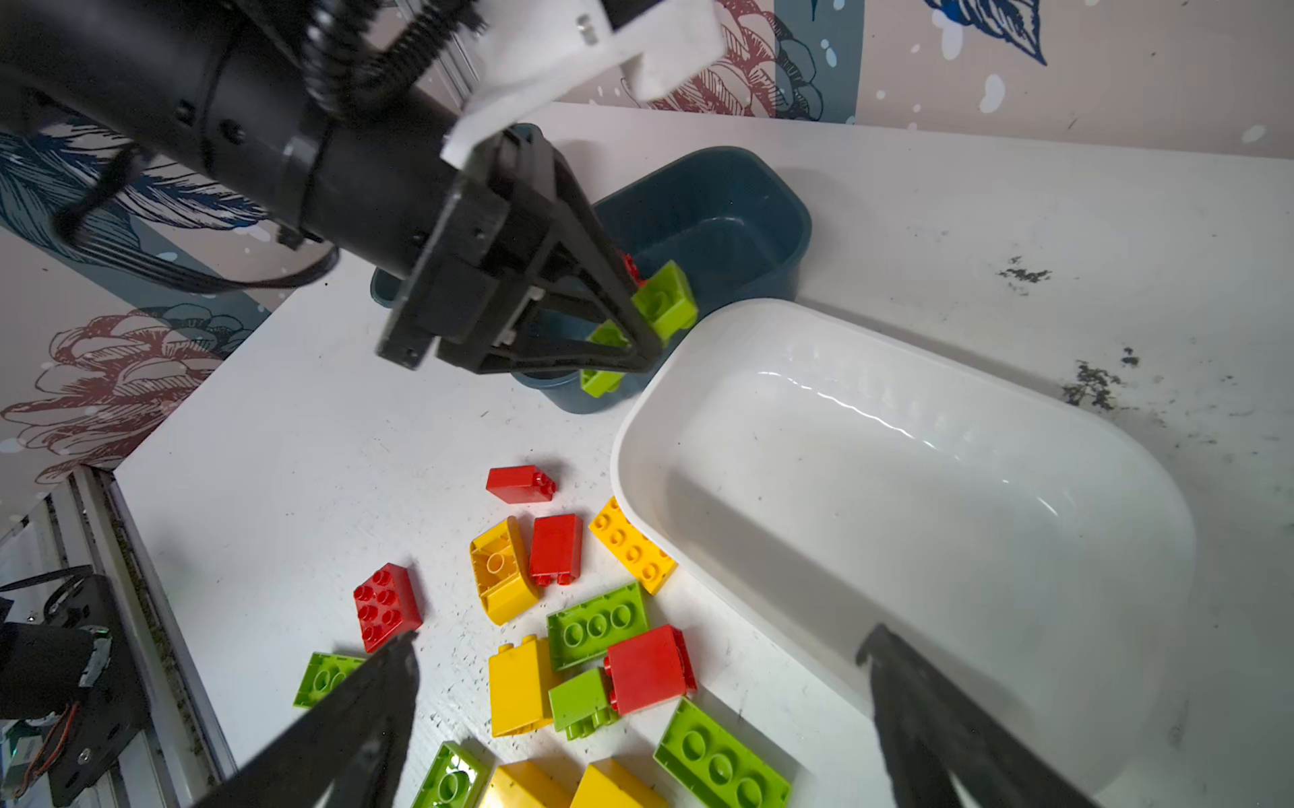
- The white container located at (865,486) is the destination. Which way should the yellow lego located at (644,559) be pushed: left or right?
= right
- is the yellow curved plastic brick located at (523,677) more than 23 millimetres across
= yes
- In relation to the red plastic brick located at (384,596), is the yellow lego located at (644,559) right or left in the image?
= right
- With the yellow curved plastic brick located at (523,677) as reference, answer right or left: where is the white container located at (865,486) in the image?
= right
